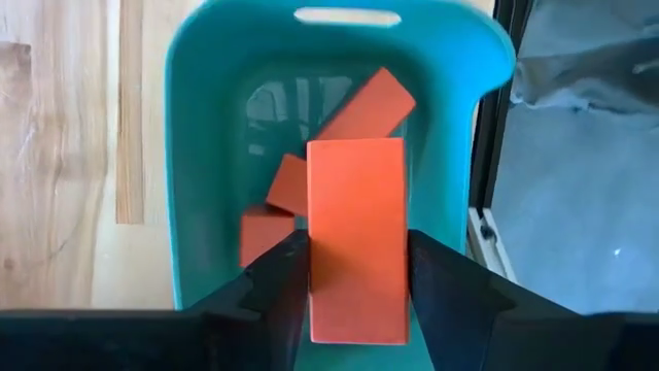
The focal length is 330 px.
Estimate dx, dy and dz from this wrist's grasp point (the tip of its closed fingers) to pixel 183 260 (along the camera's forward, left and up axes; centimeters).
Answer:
(2.6, 7.1, -1.0)

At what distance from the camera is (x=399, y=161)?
9.6 centimetres

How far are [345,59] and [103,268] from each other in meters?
0.200

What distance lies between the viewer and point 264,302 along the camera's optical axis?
0.061m

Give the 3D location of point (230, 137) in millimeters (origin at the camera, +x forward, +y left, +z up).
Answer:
(201, 61, 31)

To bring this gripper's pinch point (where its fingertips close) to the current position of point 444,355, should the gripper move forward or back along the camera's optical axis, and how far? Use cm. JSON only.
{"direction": "back", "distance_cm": 3.1}

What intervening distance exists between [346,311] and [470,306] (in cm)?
4.0

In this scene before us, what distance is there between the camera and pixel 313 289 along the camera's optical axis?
0.098 m

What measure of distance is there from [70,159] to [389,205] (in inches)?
7.90

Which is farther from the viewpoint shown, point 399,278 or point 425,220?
point 425,220

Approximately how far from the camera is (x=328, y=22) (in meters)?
0.158

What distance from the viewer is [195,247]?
0.149 m

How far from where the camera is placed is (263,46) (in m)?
0.178

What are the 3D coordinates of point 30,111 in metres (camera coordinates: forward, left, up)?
(0.189, 0.172, 0.044)

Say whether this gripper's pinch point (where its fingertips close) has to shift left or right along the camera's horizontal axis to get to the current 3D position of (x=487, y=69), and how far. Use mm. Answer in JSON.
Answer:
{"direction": "right", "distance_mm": 63}

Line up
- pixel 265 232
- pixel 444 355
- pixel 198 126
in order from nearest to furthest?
pixel 444 355
pixel 198 126
pixel 265 232

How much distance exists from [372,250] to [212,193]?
0.362 feet

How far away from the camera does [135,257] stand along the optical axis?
0.698 ft

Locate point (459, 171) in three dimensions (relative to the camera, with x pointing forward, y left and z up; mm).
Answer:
(180, -69, 9)

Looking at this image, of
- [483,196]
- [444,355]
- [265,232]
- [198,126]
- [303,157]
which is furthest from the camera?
[483,196]

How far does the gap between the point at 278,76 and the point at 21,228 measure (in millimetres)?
179

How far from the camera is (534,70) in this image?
0.237 m

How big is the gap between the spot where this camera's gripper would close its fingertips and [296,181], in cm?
8.1

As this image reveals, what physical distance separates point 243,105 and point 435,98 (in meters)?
0.115

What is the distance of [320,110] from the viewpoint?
0.689 ft

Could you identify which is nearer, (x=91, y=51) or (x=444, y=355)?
(x=444, y=355)

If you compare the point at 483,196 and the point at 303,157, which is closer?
the point at 303,157
